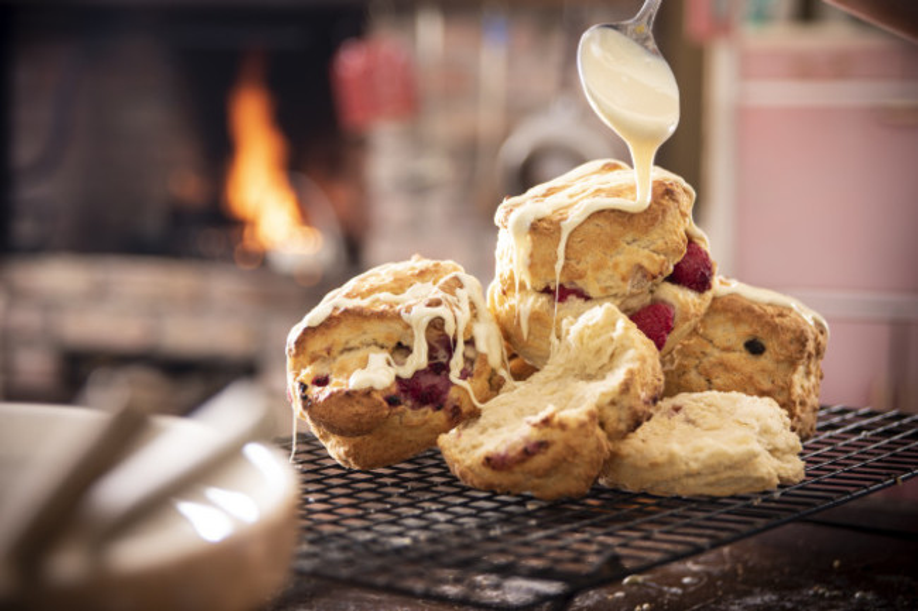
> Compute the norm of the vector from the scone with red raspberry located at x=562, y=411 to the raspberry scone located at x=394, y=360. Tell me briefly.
Straight line: 7.5 cm.
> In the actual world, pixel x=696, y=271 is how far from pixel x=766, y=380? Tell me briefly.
Best guess: 5.2 cm.
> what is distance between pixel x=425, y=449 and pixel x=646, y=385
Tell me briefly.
8.9 cm or so.
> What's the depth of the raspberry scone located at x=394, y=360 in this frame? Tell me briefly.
I'd say 59.6 cm.
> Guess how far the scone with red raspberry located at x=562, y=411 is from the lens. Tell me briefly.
That's 54.7 cm.
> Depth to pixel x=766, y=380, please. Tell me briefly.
Somewhere near 63.8 cm.
